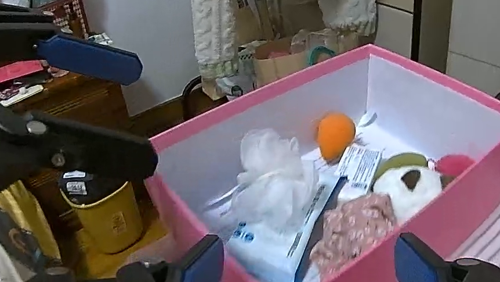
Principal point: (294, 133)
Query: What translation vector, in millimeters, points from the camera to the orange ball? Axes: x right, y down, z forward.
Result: [31, -12, 470]
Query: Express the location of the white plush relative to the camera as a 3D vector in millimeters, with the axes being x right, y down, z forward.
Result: [81, 36, 359]
